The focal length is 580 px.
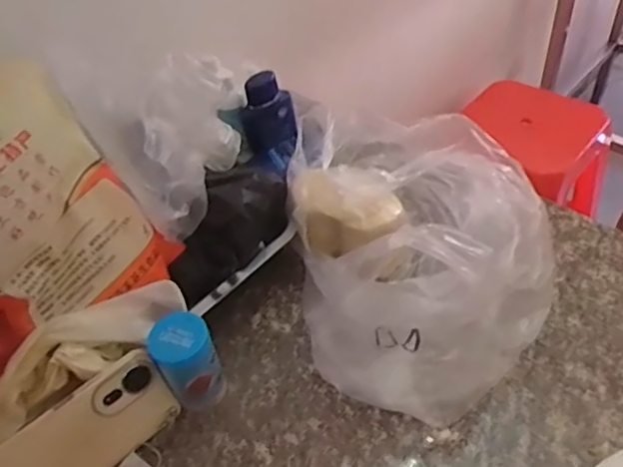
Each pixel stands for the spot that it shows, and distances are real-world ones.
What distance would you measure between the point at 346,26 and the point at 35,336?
0.819 meters

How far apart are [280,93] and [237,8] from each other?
18.4 centimetres

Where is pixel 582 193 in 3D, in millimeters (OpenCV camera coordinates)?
(587, -88, 1255)

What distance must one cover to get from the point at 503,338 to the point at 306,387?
0.180m

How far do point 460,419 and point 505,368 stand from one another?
0.060 meters

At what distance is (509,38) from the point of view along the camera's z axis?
1398 millimetres

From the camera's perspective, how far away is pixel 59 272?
0.495 meters

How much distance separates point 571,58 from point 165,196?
171.4cm

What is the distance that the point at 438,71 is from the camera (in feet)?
4.424

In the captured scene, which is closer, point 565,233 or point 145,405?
point 145,405

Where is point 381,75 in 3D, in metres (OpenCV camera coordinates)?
(0.151, -0.339, 1.241)

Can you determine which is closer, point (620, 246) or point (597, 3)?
point (620, 246)

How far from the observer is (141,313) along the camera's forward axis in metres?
0.507

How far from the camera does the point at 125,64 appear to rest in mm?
629

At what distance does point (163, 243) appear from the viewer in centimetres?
54.6

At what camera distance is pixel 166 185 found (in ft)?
1.510

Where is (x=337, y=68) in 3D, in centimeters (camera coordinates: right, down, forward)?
(5.2, -32.3, 113.1)

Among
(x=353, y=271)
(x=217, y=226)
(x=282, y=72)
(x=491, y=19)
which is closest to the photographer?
(x=353, y=271)

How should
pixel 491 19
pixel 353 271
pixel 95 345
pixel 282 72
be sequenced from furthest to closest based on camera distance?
pixel 491 19, pixel 282 72, pixel 95 345, pixel 353 271

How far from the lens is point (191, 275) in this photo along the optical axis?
0.573 m

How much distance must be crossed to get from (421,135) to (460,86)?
2.859 ft

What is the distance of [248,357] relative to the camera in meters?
0.560

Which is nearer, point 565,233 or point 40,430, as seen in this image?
point 40,430
